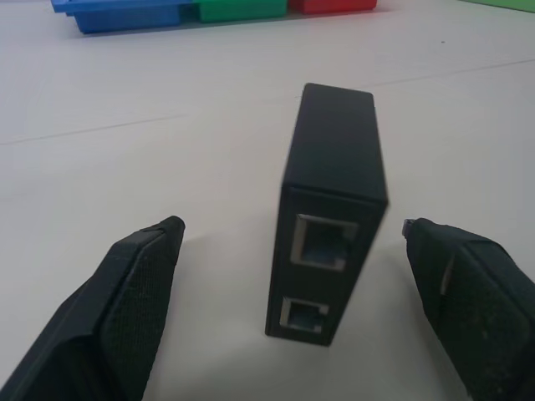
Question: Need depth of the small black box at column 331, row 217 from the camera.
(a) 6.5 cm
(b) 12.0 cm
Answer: (a) 6.5 cm

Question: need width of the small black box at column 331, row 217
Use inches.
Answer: 0.8 in

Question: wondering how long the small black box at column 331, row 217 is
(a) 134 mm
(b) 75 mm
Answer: (b) 75 mm

